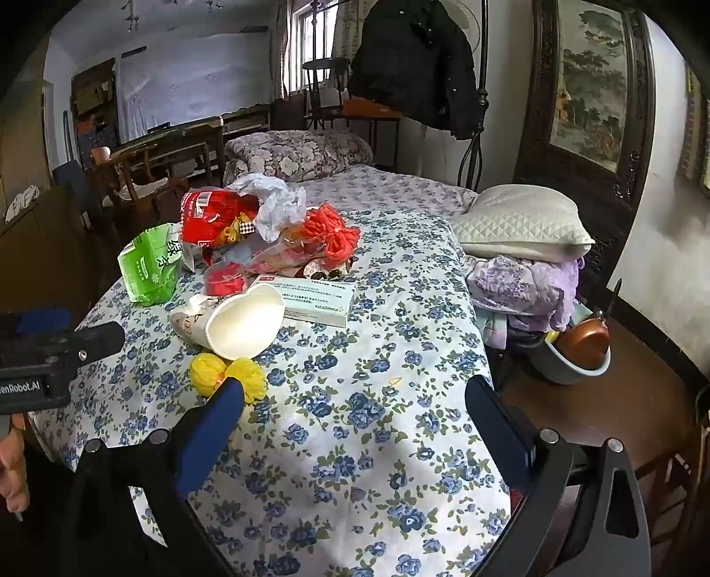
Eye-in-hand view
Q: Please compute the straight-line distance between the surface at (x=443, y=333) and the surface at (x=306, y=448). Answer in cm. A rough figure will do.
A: about 15 centimetres
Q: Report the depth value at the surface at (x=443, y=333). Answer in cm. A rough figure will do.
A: about 23 centimetres
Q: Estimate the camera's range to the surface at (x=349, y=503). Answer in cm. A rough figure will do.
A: about 13 centimetres
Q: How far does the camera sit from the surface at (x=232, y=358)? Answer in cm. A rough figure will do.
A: about 17 centimetres
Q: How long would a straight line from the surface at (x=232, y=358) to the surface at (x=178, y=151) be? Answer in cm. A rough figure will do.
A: about 214 centimetres
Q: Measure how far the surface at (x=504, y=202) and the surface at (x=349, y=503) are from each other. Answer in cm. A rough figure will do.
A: about 79 centimetres
